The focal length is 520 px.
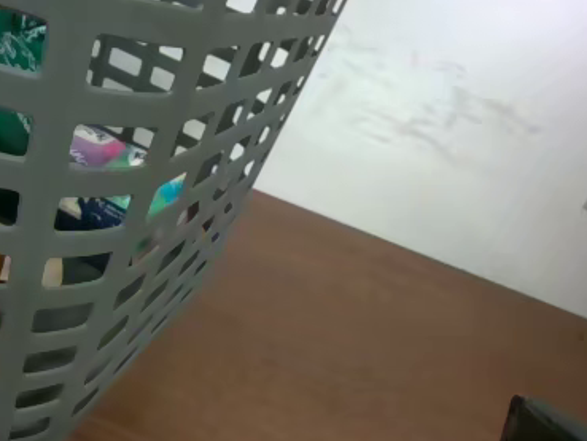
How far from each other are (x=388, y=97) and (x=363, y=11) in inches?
3.72

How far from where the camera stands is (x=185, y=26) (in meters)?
0.127

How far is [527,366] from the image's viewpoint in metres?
0.514

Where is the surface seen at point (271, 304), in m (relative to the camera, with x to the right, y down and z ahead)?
(-0.020, 0.072, 0.439)

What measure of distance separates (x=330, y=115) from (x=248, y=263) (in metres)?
0.212

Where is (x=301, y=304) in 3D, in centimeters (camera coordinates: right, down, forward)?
(0.6, 7.4, 45.7)

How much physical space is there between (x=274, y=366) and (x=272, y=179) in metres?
0.303

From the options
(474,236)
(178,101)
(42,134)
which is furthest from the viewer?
(474,236)

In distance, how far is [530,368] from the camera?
51.6 centimetres

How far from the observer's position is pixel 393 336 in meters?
0.468

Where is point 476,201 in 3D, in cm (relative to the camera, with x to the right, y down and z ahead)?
(21.3, -2.2, 62.6)

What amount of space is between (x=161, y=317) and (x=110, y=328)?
3.98 inches

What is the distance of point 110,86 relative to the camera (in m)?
0.371

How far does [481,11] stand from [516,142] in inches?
5.77

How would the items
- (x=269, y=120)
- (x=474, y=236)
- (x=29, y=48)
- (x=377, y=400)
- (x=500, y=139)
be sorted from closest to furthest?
(x=269, y=120) → (x=29, y=48) → (x=377, y=400) → (x=500, y=139) → (x=474, y=236)

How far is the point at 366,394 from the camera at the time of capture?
1.271ft

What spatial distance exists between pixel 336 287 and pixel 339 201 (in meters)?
0.161

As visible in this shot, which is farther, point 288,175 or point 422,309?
point 288,175

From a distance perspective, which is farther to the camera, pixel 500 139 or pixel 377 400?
pixel 500 139

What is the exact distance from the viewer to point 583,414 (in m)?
0.480

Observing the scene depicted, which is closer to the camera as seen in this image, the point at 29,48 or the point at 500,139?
the point at 29,48

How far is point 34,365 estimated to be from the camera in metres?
0.181

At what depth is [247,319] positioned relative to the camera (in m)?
0.409
